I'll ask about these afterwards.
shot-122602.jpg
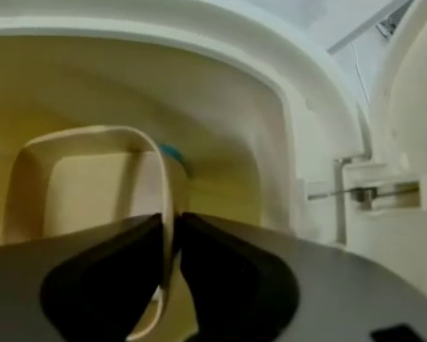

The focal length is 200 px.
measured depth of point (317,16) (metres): 0.721
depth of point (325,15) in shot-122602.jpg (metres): 0.748
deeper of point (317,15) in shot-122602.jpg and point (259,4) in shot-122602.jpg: point (317,15) in shot-122602.jpg
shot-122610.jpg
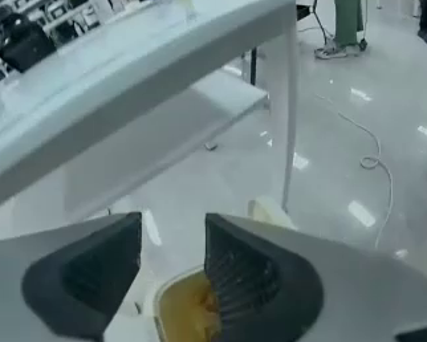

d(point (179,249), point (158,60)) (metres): 0.861
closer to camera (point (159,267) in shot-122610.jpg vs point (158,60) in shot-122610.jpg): point (158,60) in shot-122610.jpg
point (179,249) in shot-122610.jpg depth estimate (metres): 0.885
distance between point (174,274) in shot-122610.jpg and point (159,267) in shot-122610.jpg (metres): 0.075
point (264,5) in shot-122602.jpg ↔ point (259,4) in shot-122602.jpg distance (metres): 0.024
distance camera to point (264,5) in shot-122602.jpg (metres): 0.605
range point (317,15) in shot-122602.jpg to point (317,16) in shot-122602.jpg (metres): 0.011
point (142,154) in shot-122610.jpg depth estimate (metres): 0.383
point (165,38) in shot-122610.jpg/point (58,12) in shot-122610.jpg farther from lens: point (58,12) in shot-122610.jpg
